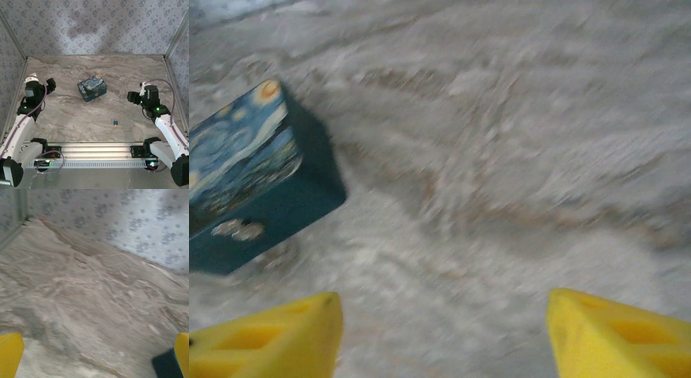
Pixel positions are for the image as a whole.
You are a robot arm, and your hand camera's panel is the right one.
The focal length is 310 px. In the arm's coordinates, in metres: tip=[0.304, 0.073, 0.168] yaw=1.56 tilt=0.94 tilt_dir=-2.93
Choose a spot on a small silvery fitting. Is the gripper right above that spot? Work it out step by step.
Small silvery fitting: pixel (238, 229)
Where the gripper would land: (507, 326)
Gap right in the picture ≈ -0.216 m
Gap up in the picture ≈ 0.081 m
Picture right, in the arm's axes = (cos(yaw), sin(yaw)) = (cos(1.56), sin(1.56)) = (0.011, 1.000)
Picture up, in the arm's axes = (-sin(yaw), cos(yaw)) = (-1.000, 0.011)
Move = gap right × picture right + gap up × picture up = -0.216 × (0.011, 1.000) + 0.081 × (-1.000, 0.011) = (-0.083, -0.215) m
Target = tip + move = (0.304, 0.073) + (-0.083, -0.215) = (0.221, -0.142) m
Distance to move = √((-0.083)² + (-0.215)²) = 0.230 m
Lined up (within 0.02 m)? 0.230 ≥ 0.02, so no
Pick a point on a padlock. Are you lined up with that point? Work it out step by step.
Padlock: pixel (245, 177)
Where the gripper would land: (507, 326)
Gap right in the picture ≈ -0.197 m
Gap up in the picture ≈ 0.118 m
Picture right, in the arm's axes = (cos(yaw), sin(yaw)) = (cos(1.56), sin(1.56)) = (0.011, 1.000)
Picture up, in the arm's axes = (-sin(yaw), cos(yaw)) = (-1.000, 0.011)
Move = gap right × picture right + gap up × picture up = -0.197 × (0.011, 1.000) + 0.118 × (-1.000, 0.011) = (-0.120, -0.196) m
Target = tip + move = (0.304, 0.073) + (-0.120, -0.196) = (0.184, -0.123) m
Distance to move = √((-0.120)² + (-0.196)²) = 0.230 m
Lined up (within 0.02 m)? 0.230 ≥ 0.02, so no
